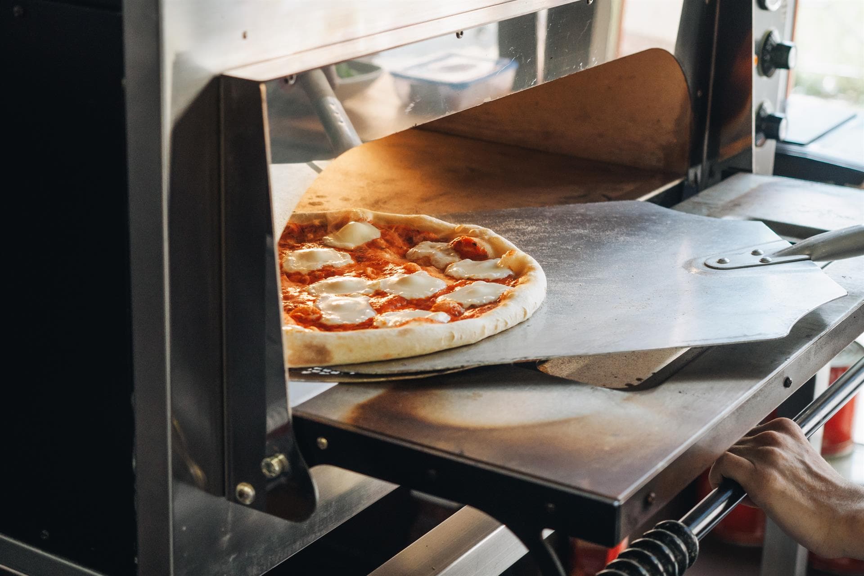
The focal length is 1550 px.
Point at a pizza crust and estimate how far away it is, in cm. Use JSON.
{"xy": [417, 330], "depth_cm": 151.7}
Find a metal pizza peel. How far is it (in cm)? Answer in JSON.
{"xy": [637, 288], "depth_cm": 167.2}
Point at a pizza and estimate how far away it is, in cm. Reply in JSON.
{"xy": [398, 287], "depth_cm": 169.0}
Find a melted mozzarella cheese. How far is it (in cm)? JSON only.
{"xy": [408, 317], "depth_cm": 159.3}
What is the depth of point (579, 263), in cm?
176.7
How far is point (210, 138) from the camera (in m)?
1.36
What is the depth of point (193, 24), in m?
1.32
